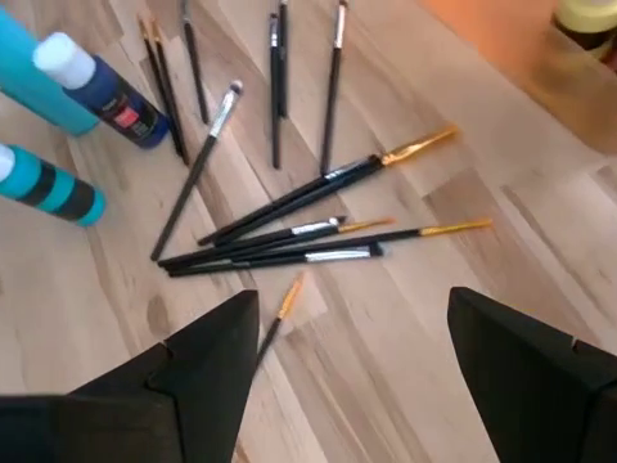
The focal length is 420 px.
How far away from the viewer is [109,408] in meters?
0.04

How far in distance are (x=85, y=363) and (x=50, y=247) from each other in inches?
4.04

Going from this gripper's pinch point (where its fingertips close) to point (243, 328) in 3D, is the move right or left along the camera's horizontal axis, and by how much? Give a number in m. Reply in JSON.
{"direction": "left", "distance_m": 0.028}

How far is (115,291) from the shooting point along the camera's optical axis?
313 millimetres

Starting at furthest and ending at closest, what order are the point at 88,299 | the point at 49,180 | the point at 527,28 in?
the point at 88,299 > the point at 49,180 > the point at 527,28

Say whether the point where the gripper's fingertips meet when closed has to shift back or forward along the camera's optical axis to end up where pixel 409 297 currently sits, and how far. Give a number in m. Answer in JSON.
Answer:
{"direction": "forward", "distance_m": 0.145}

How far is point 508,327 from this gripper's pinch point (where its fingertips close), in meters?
0.04

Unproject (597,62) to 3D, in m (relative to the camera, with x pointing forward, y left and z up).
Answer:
(0.198, -0.141, 0.083)

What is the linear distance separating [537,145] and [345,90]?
138 millimetres

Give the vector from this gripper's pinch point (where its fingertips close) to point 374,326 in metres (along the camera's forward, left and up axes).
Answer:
(0.146, -0.027, -0.039)

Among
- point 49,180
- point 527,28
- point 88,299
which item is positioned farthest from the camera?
point 88,299

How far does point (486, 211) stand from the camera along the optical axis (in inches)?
10.09

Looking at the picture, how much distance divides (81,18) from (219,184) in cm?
25.4

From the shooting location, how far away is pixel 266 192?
0.30m

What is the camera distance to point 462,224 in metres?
0.26

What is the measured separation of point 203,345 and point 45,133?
15.49 inches

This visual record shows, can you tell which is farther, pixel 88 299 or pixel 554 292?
pixel 88 299

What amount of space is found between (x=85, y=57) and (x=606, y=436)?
1.025ft

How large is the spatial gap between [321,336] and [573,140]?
20.0cm

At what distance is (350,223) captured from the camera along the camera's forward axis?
27.8cm

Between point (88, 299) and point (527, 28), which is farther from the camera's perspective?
point (88, 299)

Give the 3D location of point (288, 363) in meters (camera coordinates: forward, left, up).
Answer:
(0.263, 0.012, -0.083)

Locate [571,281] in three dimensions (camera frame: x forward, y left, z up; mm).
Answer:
(232, -151, -28)

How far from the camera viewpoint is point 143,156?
343mm

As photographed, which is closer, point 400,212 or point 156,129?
point 400,212

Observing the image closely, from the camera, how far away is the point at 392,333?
251 millimetres

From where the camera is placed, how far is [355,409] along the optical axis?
0.24 m
